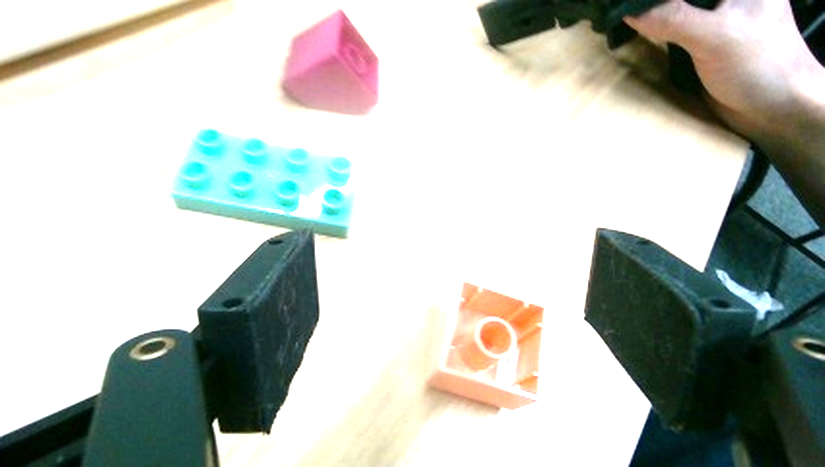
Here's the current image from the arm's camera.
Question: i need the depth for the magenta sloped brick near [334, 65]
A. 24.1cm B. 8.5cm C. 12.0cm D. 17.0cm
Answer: D. 17.0cm

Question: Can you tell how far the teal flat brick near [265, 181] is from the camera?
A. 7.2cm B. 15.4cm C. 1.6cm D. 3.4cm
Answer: B. 15.4cm

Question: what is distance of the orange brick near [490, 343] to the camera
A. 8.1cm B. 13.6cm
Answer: B. 13.6cm

